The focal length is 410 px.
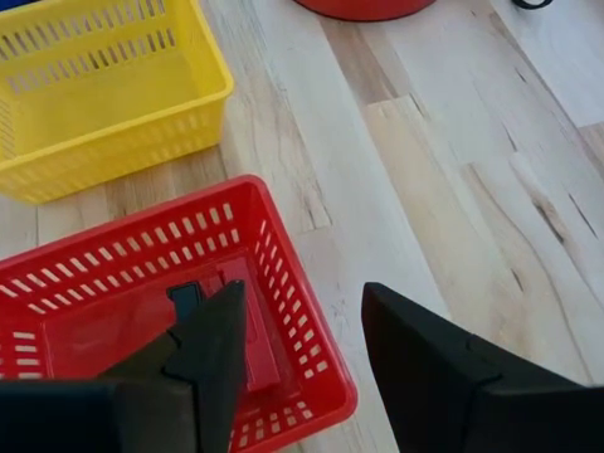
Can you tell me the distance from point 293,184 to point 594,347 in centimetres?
18.5

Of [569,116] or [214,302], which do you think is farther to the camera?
[569,116]

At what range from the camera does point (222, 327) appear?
0.248ft

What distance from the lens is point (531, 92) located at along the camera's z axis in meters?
0.29

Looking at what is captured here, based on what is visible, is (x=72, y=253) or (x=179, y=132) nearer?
(x=72, y=253)

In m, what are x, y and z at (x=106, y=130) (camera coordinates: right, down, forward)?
(-0.100, -0.049, 0.201)

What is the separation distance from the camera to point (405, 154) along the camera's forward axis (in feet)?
0.89

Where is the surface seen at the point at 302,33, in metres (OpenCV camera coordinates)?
(0.000, -0.146, 0.310)

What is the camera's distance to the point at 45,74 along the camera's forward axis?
0.26 meters

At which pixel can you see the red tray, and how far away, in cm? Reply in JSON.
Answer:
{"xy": [292, 302], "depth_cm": 18.9}

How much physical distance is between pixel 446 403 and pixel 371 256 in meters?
0.17

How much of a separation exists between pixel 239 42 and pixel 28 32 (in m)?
0.14

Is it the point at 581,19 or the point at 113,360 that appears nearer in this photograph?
the point at 113,360

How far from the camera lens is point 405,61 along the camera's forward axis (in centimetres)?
30.3

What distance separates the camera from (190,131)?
0.23 meters

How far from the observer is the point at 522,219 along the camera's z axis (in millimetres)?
256

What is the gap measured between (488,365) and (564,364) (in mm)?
196

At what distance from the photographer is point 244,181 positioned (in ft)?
0.62
